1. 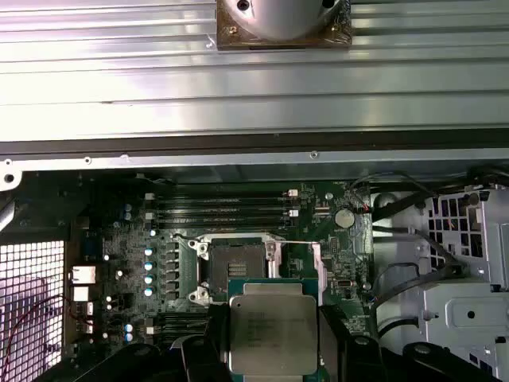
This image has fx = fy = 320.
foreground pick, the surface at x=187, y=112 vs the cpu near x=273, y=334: the cpu near x=273, y=334
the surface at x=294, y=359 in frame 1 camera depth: 154 millimeters
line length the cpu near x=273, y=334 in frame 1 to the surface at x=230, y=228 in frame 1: 184 millimeters
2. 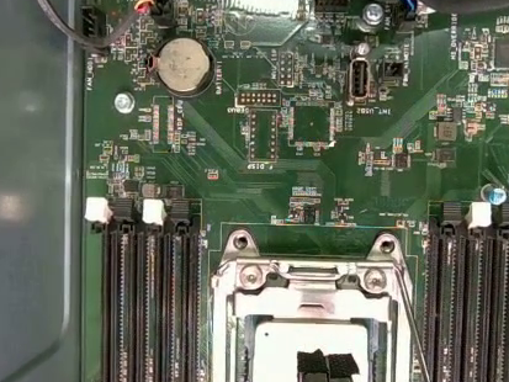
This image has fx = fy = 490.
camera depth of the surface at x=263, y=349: 181 millimeters
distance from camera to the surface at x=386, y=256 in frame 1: 341 millimeters
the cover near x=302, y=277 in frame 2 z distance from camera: 181 millimeters
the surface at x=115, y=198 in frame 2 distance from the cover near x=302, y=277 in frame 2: 78 millimeters
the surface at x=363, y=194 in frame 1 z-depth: 333 millimeters
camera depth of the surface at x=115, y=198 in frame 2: 194 millimeters
